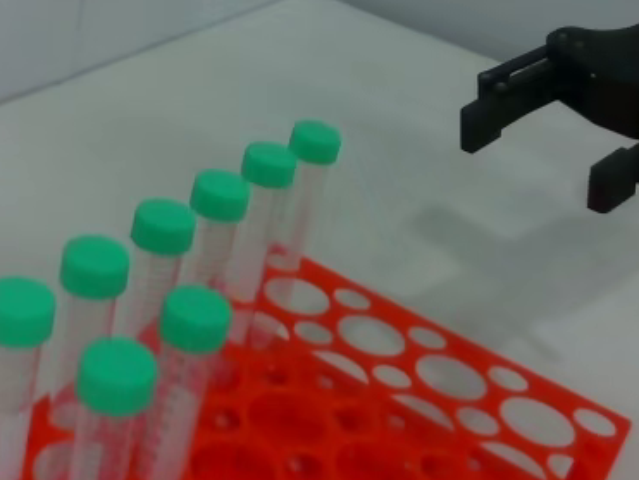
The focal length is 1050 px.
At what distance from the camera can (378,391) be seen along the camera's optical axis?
1.329ft

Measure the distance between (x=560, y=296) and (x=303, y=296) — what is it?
7.62 inches

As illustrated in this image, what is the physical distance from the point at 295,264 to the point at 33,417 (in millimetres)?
159

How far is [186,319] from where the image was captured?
0.953 feet

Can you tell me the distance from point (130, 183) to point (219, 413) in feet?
0.78

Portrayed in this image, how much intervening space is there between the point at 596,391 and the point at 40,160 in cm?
31.5

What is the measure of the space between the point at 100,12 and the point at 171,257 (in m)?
0.38

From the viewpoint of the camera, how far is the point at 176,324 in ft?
0.96

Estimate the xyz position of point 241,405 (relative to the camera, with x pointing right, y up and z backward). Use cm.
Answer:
(-2.8, -5.9, -37.5)

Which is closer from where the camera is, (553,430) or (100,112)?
(553,430)

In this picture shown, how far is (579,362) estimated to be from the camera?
0.54 m

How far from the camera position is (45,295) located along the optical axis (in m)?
0.28

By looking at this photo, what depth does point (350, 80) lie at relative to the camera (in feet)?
2.66

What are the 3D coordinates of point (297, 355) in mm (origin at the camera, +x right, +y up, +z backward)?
(-9, -46, -414)

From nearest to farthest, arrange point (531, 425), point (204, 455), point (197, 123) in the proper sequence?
point (204, 455) → point (531, 425) → point (197, 123)

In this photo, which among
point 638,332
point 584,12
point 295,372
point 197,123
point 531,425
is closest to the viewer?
point 295,372

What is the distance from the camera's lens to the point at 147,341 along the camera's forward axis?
0.35 meters

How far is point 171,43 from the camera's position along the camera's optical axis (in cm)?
77.6

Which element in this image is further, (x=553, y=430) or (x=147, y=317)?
(x=553, y=430)

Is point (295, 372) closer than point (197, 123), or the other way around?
point (295, 372)

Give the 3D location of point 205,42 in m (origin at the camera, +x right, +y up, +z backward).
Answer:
(-0.087, 0.152, -0.799)

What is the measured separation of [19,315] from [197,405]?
67 millimetres

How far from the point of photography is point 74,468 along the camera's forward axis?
0.917ft
